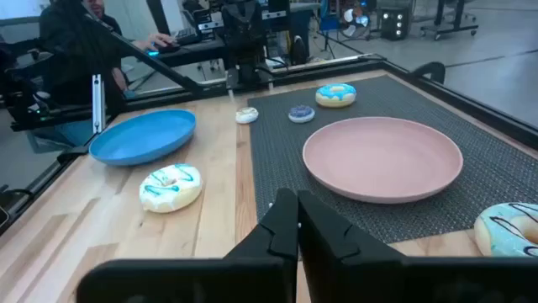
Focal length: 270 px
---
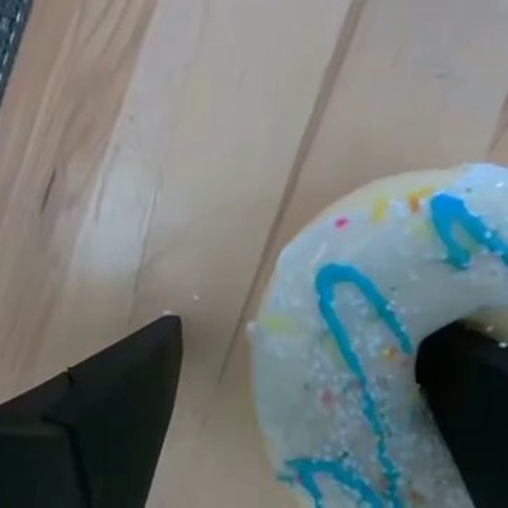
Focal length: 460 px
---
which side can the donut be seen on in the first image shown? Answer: left
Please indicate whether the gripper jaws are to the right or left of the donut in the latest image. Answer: left
